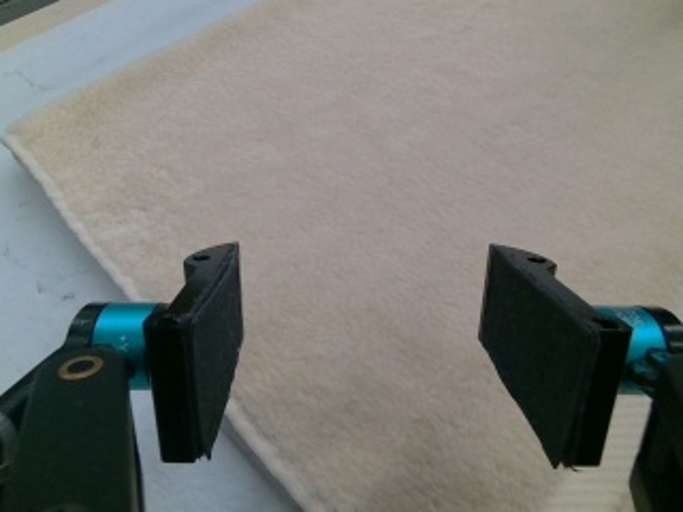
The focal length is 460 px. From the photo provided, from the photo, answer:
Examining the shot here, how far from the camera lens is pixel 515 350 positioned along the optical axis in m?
0.092

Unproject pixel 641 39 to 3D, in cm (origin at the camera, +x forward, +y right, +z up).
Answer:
(28.1, 17.7, 12.8)

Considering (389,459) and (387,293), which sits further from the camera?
(387,293)

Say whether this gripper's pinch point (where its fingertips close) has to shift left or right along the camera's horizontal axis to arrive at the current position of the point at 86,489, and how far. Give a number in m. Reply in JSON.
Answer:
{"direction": "left", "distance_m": 0.030}

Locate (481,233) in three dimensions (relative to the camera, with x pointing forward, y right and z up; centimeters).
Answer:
(19.9, 5.9, 0.9)

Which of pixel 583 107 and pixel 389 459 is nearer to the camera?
pixel 389 459

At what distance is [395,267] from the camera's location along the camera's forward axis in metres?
0.190

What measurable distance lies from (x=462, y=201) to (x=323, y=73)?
0.117 m

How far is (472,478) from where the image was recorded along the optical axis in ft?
0.475

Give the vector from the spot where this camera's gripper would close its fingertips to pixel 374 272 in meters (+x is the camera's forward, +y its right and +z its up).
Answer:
(0.076, 0.009, 0.001)

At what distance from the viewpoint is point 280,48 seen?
0.275 m

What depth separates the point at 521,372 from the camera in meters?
0.090

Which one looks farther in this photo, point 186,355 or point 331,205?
point 331,205

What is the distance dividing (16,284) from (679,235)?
0.278 m

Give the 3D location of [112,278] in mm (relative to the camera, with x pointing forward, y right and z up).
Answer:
(184, -94, -9)

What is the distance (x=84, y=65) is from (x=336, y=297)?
0.233m

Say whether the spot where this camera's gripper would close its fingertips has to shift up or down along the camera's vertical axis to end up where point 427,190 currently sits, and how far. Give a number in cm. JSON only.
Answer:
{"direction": "up", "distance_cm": 3.7}

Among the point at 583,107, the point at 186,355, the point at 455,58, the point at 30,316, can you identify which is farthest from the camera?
the point at 455,58

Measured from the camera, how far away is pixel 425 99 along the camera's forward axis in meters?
0.253

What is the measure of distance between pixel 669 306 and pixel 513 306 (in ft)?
0.404

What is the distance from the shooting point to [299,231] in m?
0.202

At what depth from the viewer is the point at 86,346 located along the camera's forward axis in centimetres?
7.5

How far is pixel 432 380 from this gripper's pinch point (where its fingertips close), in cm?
6.7

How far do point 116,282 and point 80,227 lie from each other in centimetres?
3.6

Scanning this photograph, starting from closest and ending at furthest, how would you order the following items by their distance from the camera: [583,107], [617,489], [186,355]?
[186,355], [617,489], [583,107]

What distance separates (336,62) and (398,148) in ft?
0.254

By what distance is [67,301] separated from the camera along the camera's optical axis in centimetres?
18.2
